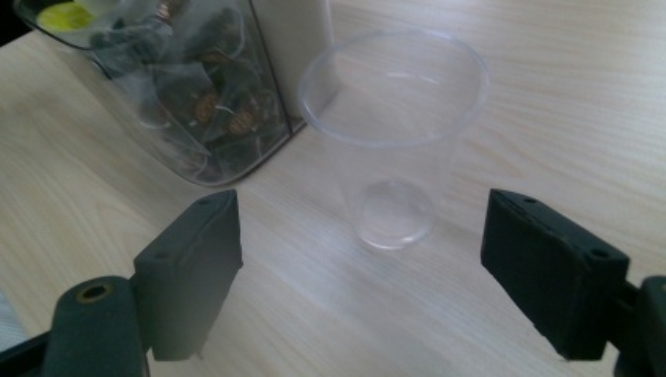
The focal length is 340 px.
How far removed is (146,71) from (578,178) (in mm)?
244

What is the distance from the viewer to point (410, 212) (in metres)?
0.178

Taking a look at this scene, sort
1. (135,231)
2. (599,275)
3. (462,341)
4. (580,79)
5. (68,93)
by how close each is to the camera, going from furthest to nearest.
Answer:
1. (68,93)
2. (580,79)
3. (135,231)
4. (462,341)
5. (599,275)

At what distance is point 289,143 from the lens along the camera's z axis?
0.832 ft

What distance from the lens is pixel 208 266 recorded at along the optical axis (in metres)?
0.077

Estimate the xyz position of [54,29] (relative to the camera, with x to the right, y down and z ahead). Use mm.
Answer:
(-171, -98, 209)

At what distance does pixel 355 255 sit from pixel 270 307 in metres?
0.054

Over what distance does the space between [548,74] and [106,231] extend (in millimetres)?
334

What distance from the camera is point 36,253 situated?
22.6 cm

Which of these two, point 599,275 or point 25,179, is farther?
point 25,179

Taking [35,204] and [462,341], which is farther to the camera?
[35,204]

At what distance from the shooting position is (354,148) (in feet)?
0.405

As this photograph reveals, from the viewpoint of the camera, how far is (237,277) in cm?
19.5

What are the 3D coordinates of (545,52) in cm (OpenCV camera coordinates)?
(16.9, -10.7, 26.8)

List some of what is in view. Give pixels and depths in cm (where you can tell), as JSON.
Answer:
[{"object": "tea bags", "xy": [212, 110], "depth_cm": 19.3}, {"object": "cup", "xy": [393, 132]}]

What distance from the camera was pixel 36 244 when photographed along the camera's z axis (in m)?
0.231

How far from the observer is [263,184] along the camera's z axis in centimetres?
23.4
